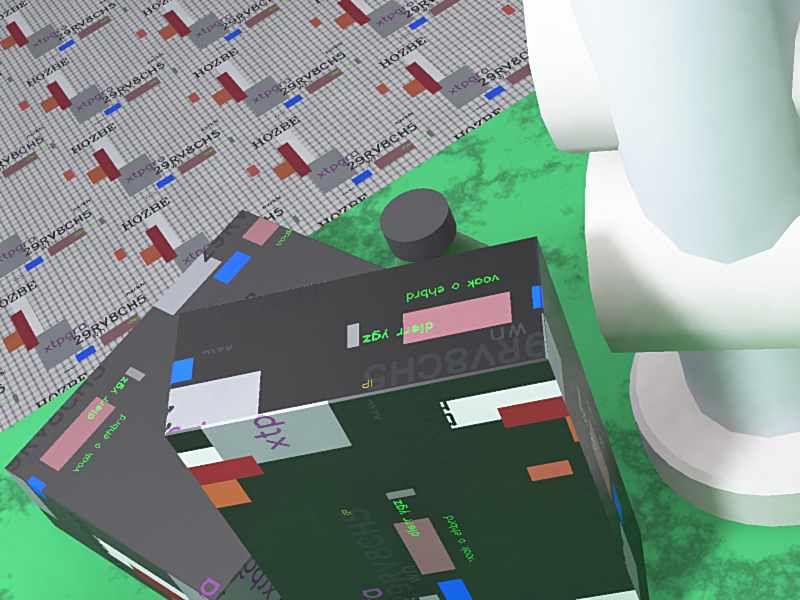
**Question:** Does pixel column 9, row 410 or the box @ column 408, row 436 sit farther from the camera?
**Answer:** pixel column 9, row 410

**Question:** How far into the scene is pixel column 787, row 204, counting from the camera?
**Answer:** approximately 59.0 cm

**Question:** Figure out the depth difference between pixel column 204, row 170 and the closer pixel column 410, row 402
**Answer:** approximately 180.4 cm

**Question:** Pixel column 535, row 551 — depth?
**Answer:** approximately 63.4 cm

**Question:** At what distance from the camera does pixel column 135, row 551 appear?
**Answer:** approximately 74.4 cm

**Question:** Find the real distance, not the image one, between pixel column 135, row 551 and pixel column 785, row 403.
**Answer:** approximately 31.7 cm

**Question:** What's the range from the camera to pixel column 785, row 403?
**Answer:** approximately 68.7 cm

